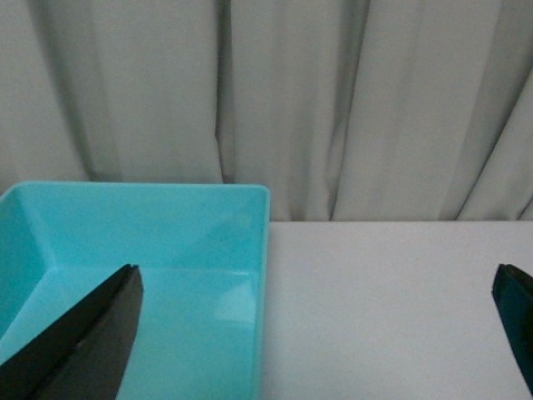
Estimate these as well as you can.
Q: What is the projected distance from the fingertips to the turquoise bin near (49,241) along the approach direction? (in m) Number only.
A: 0.275
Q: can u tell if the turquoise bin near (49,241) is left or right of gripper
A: left
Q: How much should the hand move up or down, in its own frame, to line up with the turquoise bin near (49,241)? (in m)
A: down 0.211
